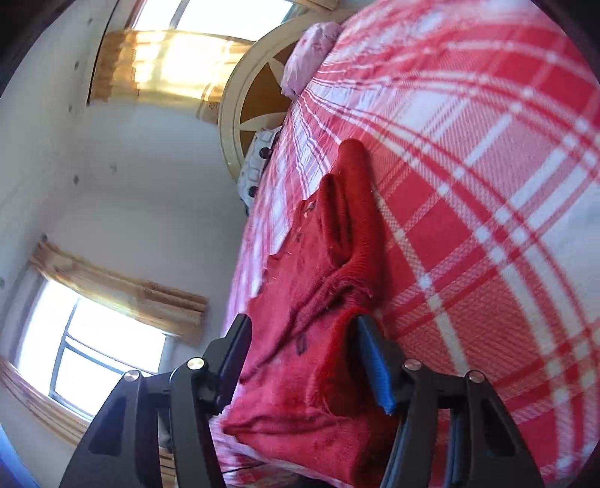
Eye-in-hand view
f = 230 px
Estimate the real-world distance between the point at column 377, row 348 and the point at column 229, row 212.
2.37 metres
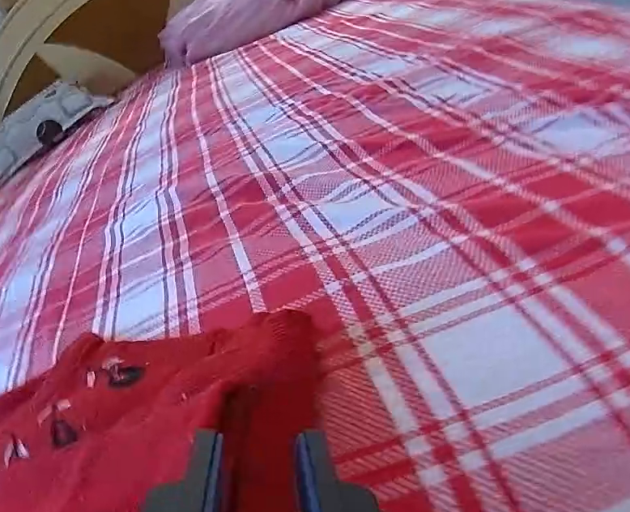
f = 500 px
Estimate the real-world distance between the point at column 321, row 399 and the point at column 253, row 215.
0.21 metres
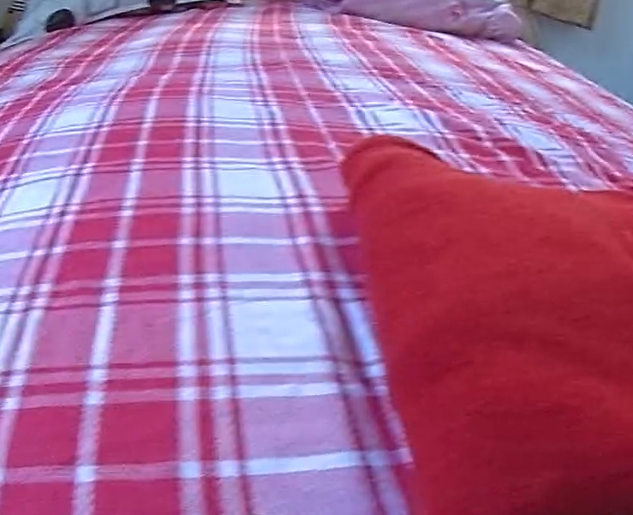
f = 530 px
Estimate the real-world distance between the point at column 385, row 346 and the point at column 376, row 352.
0.03 metres
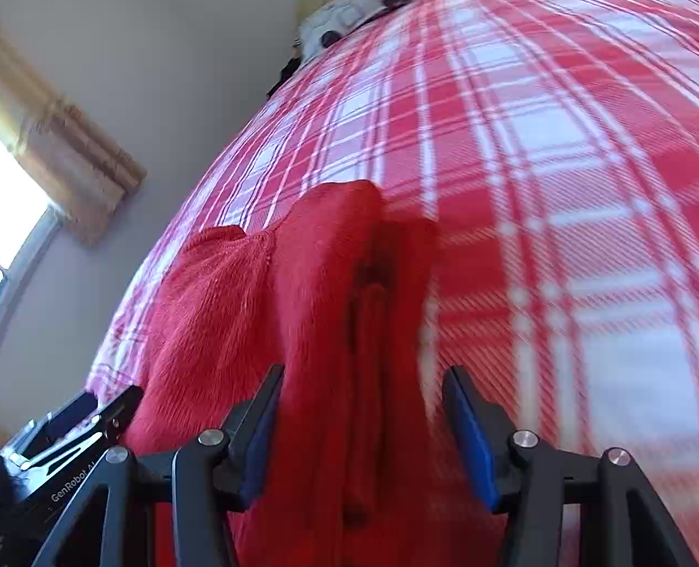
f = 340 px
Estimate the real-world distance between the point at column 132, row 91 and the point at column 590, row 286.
1.83 metres
